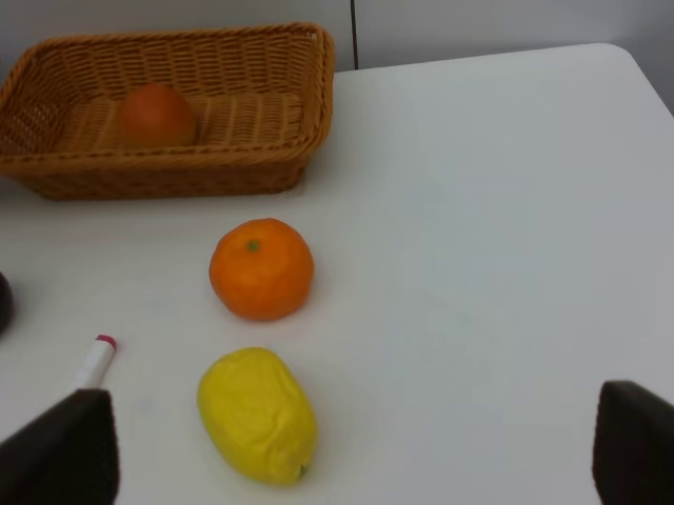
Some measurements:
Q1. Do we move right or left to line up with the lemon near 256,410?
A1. I'm going with left.

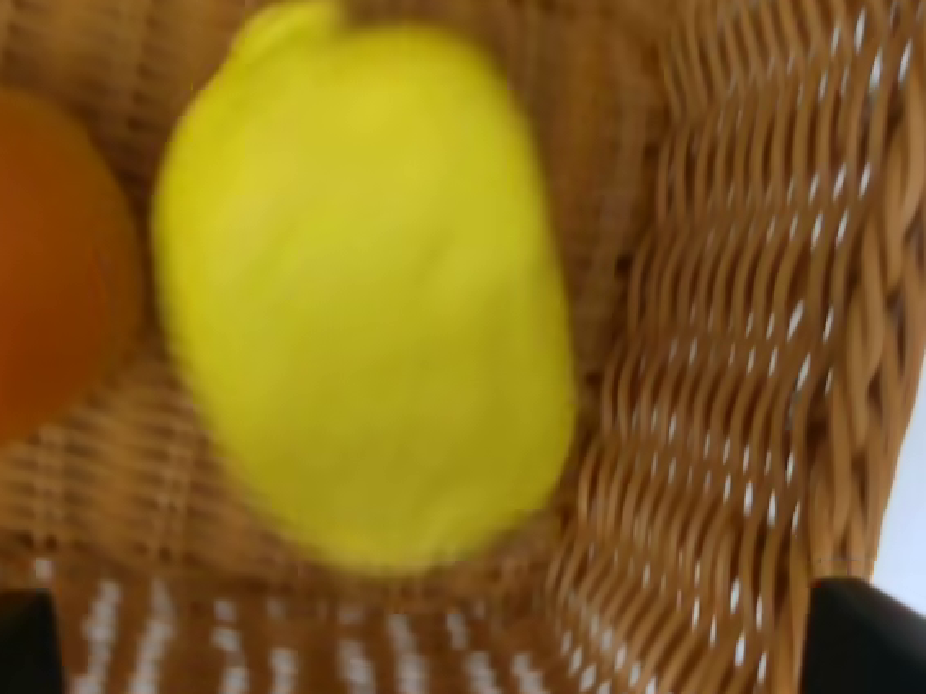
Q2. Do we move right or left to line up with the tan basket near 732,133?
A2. I'm going with right.

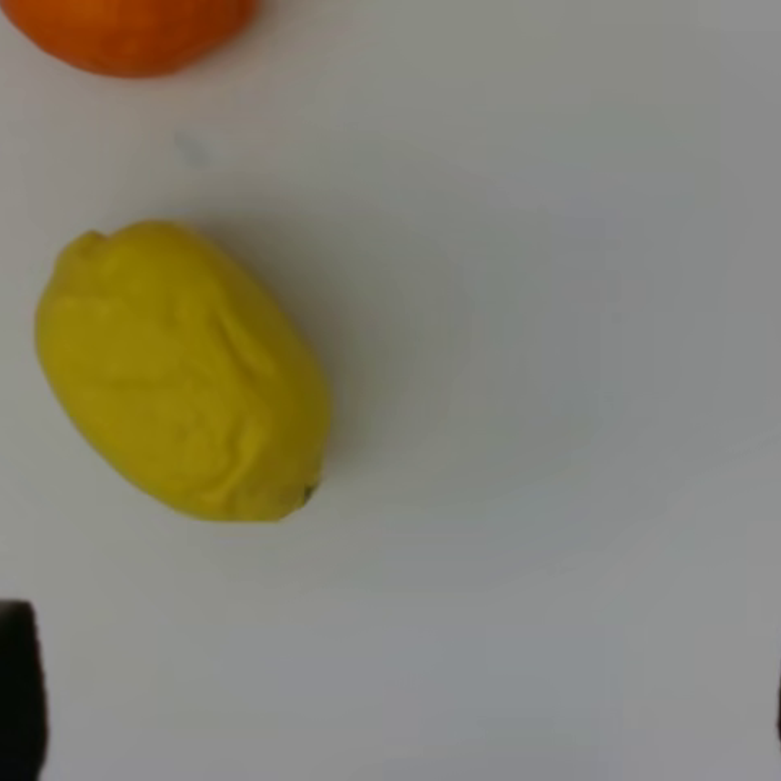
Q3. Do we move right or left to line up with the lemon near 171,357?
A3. I'm going with left.

